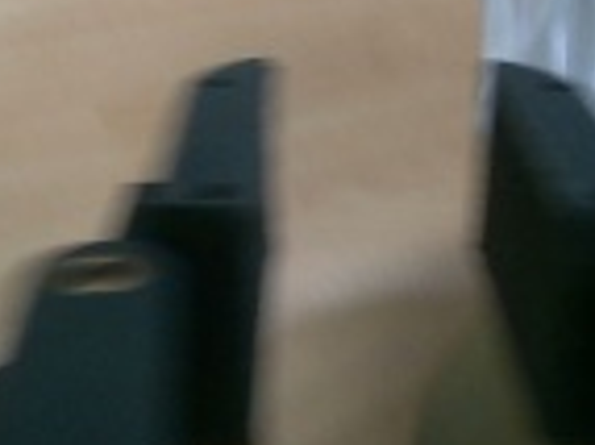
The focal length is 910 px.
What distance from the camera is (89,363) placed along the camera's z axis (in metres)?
0.07

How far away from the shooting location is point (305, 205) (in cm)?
30.5

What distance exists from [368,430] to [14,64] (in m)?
0.16

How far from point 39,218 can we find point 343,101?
13.3 centimetres

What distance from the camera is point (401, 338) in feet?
0.93

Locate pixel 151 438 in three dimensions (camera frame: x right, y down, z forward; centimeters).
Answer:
(-1.0, 1.4, 6.1)

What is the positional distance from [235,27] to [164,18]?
0.03 meters

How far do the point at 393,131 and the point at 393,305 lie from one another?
0.273ft

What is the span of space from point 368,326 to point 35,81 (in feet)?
0.44

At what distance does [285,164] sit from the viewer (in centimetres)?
31.3

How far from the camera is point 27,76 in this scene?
0.29 m

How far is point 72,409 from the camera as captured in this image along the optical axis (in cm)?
6.4

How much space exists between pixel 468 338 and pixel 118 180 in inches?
4.66

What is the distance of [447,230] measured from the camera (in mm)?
322

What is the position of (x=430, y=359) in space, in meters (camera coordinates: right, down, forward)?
(0.042, 0.042, 0.283)

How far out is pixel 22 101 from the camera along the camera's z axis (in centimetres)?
28.7

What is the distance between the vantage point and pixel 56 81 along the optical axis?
0.30 m

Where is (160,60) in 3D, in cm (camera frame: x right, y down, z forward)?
(-4.9, -5.8, 32.3)
